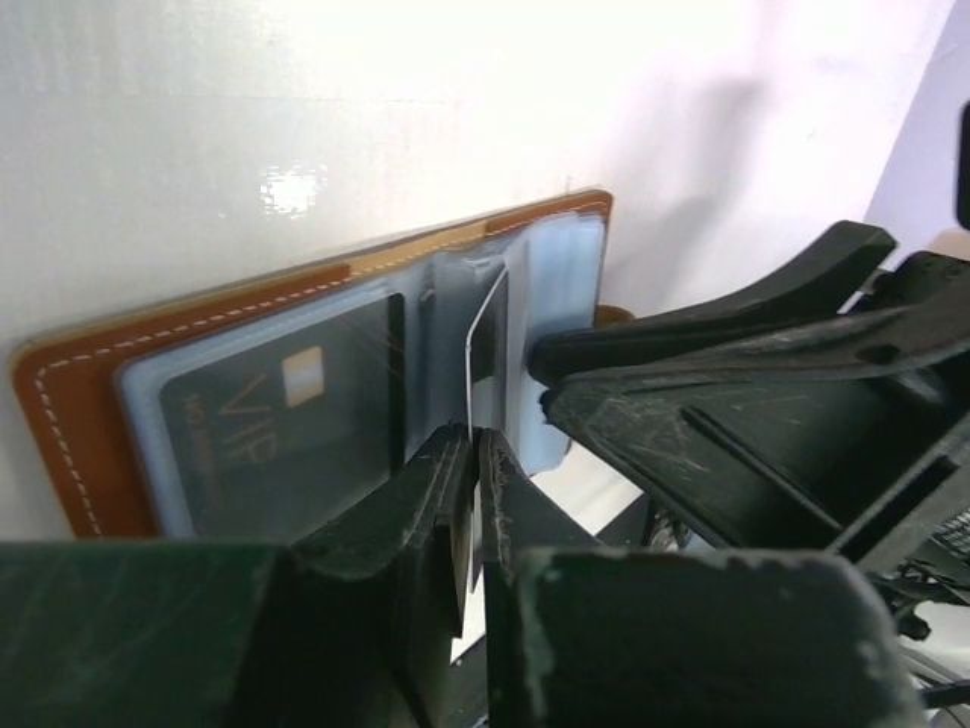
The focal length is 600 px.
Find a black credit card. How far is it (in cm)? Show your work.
Pixel: (284, 428)
Edge pixels: (181, 476), (403, 394)
Size in pixels = sqrt((403 - 181)^2 + (476 - 394)^2) = 237 px
Physical size: about 5.2 cm
Depth = focal length * physical size / size in pixels = 600 * 5.2 / 237 = 13.2 cm
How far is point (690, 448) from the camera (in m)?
0.152
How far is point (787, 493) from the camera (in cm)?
15.2
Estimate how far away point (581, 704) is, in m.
0.029
